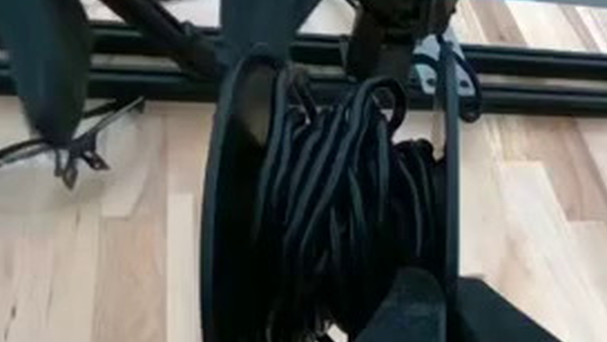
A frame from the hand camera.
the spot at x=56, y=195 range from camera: 51 cm.
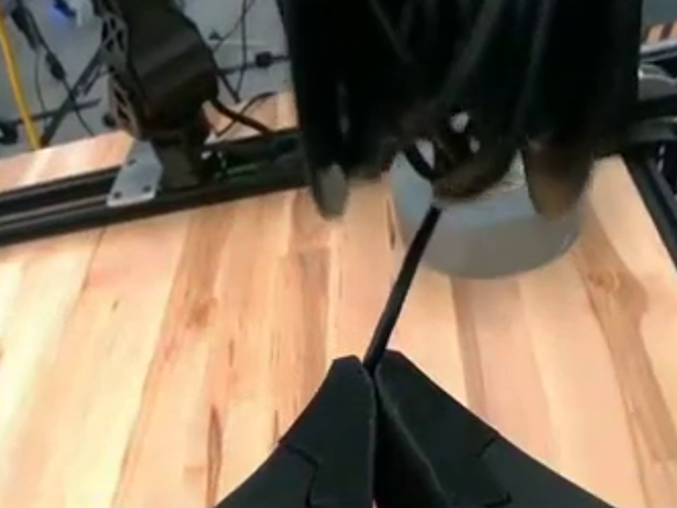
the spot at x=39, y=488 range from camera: 43 cm.
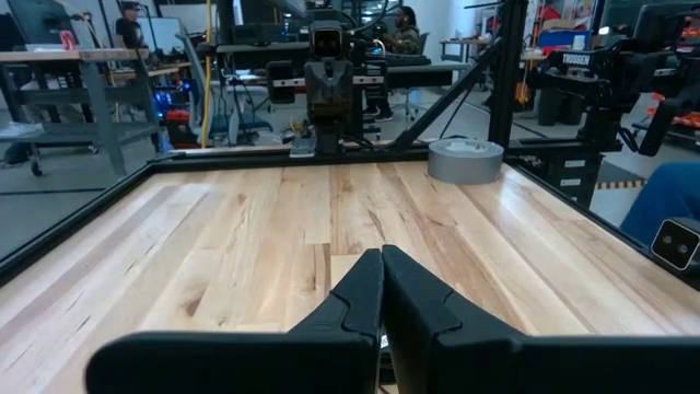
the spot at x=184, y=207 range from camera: 57 cm.
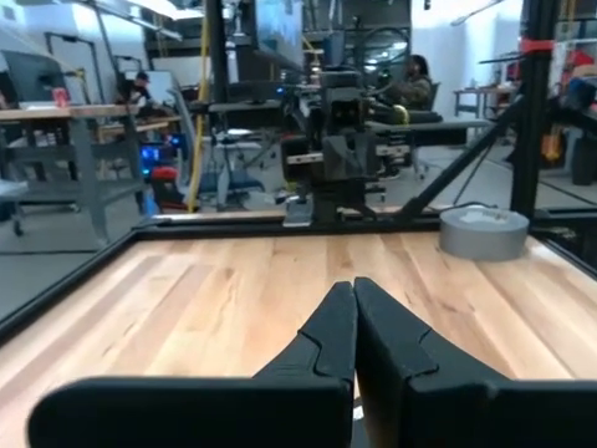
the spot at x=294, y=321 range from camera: 48 cm.
